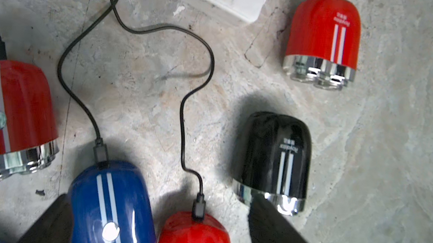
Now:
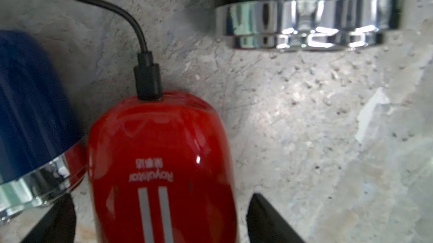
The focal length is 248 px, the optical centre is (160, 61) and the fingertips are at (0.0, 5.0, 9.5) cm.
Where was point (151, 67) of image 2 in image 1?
[202, 203]
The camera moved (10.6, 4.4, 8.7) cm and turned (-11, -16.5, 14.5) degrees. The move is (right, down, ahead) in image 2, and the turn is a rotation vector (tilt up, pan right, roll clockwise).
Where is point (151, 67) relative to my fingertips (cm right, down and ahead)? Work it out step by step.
In image 1: (202, 203)
Lens distortion: small
With the camera's turn undone = (202, 203) rotated by (11, 16.5, -14.5) degrees = (304, 133)
Parallax in x = 304 - 151 = 153 px
Pixels from centre = 304 - 160 = 144 px
Depth = (focal length * move right - pixels from centre * move ahead) / parallax = (248 * 10.6 - 144 * 8.7) / 153 = (2628.8 - 1252.8) / 153 = 1376 / 153 = 9.0 cm
Right of the camera = (x - centre x) * depth / focal length = (151 - 160) * 9.0 / 248 = -0.3 cm
Down from the camera = (y - centre y) * depth / focal length = (67 - 61) * 9.0 / 248 = 0.2 cm
Offset = (right, down, depth) - fingertips = (-0.3, 0.2, 9.0) - (0.0, 5.0, 9.5) = (-0.3, -4.8, -0.5) cm
Would the fingertips close on that exact spot? no
